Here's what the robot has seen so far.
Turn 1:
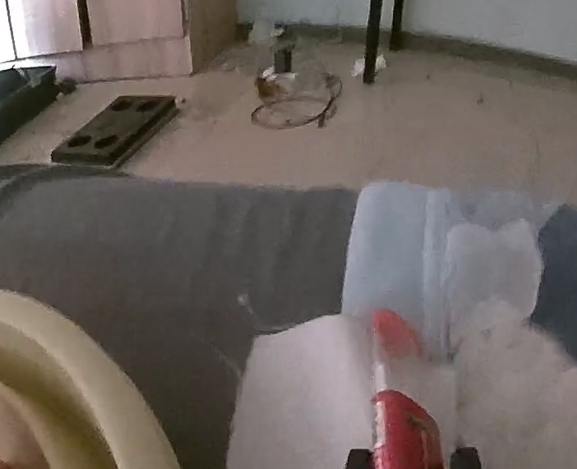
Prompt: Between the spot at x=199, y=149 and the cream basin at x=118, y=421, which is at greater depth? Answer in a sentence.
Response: Comparing the cream basin at x=118, y=421 and the spot at x=199, y=149, the more distant object is the spot at x=199, y=149.

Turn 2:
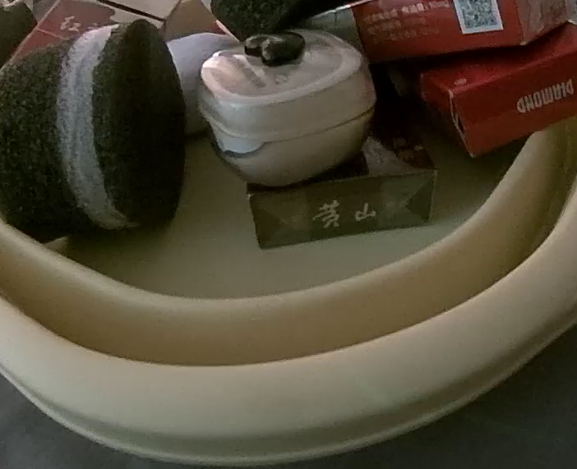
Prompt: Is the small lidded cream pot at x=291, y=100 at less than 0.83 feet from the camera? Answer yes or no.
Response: Yes.

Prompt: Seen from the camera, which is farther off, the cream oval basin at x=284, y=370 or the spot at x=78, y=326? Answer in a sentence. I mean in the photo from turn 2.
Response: Between the cream oval basin at x=284, y=370 and the spot at x=78, y=326, the greater distance from the camera belongs to the spot at x=78, y=326.

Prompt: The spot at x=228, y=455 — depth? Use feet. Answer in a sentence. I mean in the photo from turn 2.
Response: The camera is separated from the spot at x=228, y=455 by 0.3 feet.

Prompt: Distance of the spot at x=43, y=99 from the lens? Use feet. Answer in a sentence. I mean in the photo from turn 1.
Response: The camera sees the spot at x=43, y=99 at a depth of 4.9 feet.

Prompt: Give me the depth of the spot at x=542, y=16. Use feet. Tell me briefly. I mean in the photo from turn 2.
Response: The spot at x=542, y=16 is at a depth of 0.4 feet.

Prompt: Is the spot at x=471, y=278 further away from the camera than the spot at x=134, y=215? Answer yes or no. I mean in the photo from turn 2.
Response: No.

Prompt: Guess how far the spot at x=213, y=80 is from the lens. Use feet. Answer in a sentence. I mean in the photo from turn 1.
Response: Along the camera's viewing axis, the spot at x=213, y=80 is 4.9 feet out.

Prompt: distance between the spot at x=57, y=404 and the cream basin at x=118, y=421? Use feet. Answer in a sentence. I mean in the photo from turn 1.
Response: The distance separating the spot at x=57, y=404 and the cream basin at x=118, y=421 is roughly 0.1 feet.

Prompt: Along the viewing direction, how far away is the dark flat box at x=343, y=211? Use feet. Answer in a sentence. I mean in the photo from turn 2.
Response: The estimated depth of the dark flat box at x=343, y=211 from the camera is 0.4 feet.

